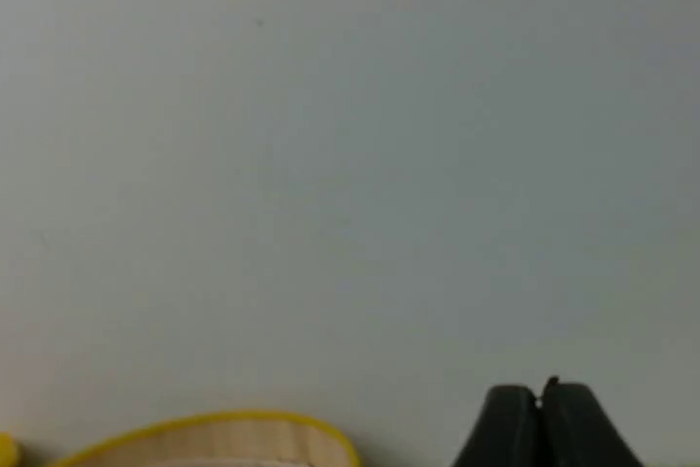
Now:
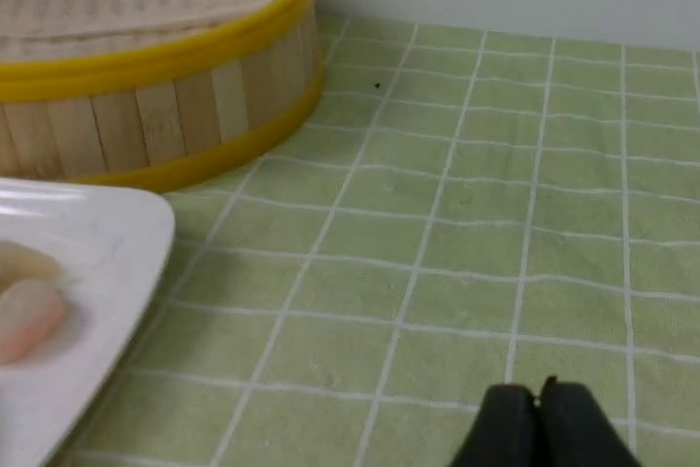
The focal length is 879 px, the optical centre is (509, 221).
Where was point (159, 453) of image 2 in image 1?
out of view
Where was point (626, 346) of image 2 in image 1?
out of view
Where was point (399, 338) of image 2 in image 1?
out of view
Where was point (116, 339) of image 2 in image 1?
out of view
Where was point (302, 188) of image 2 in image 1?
out of view
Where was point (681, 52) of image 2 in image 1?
[665, 465]
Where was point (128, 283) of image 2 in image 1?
out of view
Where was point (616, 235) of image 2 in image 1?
out of view
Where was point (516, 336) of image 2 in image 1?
out of view
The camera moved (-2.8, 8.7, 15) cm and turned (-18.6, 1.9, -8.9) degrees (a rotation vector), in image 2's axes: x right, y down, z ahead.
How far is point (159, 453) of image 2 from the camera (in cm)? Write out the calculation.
Same point in image 1: out of view, so can't triangulate
Depth ≈ 28.7 cm
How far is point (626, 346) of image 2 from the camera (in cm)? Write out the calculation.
Same point in image 1: out of view, so can't triangulate
Depth ≈ 33.9 cm
